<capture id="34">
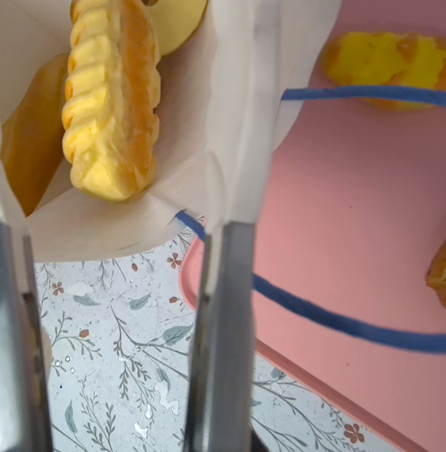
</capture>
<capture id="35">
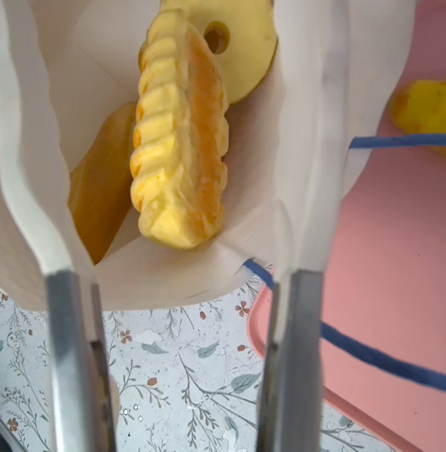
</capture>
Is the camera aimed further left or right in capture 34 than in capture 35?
right
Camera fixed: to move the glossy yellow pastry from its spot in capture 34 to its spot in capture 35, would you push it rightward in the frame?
yes
